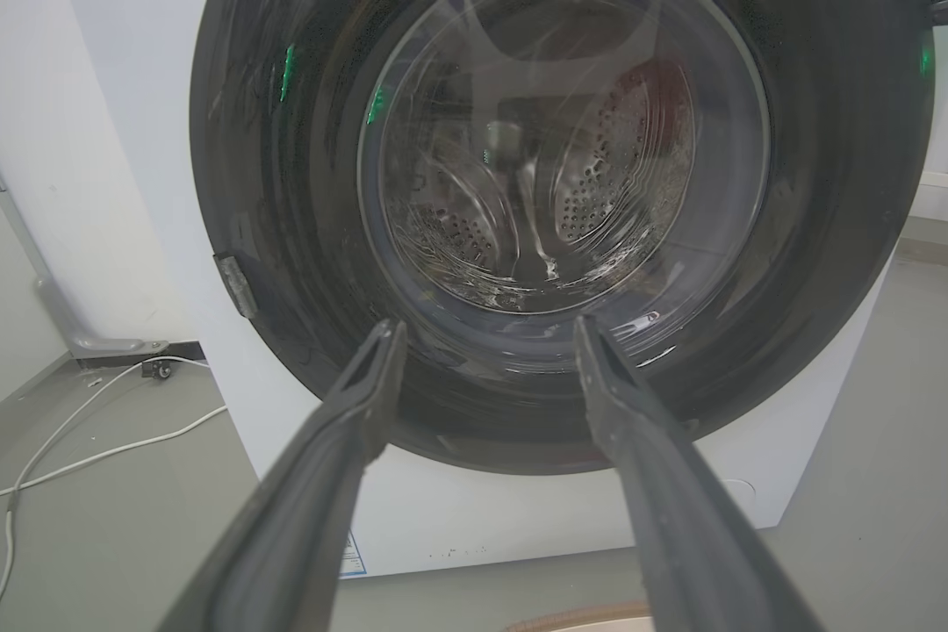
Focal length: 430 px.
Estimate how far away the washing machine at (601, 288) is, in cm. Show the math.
Actual span ≈ 55.6 cm
Edge pixels: (180, 288), (879, 288)
Apparent span = 879 − 180 = 699 px
Depth = focal length × actual span ÷ apparent span = 430 × 55.6 ÷ 699 = 34.2 cm
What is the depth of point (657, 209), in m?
0.391
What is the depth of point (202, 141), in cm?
26.2
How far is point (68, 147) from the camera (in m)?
0.788
